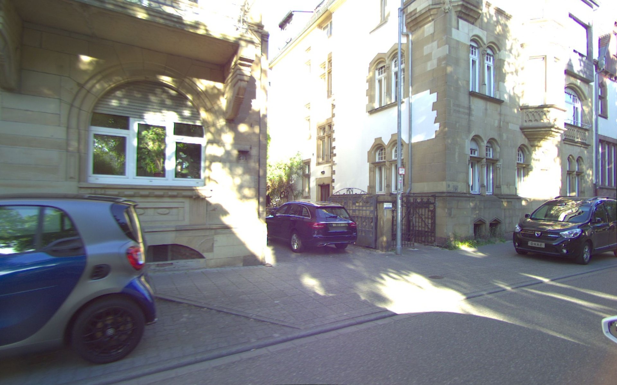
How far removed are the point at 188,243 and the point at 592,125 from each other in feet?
71.7

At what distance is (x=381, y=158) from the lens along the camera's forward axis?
1386 cm

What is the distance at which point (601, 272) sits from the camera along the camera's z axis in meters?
7.39

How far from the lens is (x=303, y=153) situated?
67.1ft

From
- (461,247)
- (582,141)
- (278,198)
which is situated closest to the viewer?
(461,247)

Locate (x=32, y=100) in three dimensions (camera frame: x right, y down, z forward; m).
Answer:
(-4.62, -1.51, 5.25)

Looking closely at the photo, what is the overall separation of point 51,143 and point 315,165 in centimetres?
1454

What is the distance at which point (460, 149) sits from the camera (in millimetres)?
11255

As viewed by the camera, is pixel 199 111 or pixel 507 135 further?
pixel 507 135

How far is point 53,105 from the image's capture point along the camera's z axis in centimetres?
542

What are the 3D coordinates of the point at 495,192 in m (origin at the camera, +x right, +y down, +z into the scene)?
(7.29, -0.08, 12.51)

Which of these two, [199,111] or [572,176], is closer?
[199,111]

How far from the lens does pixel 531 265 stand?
25.5 ft

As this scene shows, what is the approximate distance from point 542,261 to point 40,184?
37.6 ft

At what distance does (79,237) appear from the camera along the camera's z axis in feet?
9.67

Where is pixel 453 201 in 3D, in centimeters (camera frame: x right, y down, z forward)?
(494, 22, 1096)

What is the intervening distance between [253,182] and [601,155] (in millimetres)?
21831

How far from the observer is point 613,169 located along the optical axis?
20.0 meters

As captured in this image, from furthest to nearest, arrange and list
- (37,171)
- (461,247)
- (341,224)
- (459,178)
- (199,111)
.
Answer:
(459,178)
(461,247)
(341,224)
(199,111)
(37,171)

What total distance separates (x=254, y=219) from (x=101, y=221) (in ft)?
13.8

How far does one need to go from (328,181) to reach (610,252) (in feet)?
38.5

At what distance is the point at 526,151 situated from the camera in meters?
13.8

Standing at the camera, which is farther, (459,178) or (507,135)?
(507,135)
